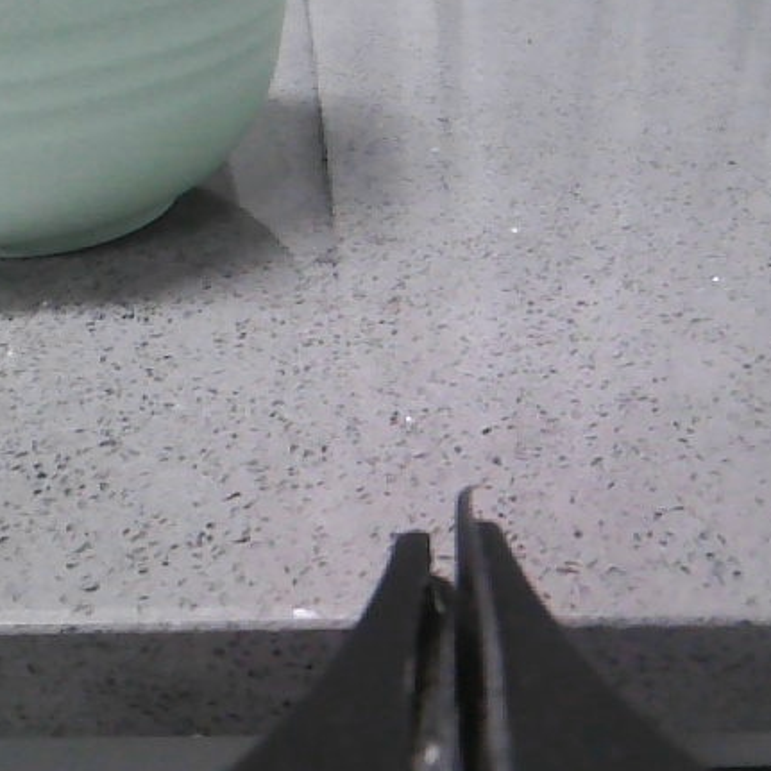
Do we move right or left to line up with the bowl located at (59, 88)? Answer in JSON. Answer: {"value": "left"}
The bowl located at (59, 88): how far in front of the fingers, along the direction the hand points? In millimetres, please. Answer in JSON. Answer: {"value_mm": 138}
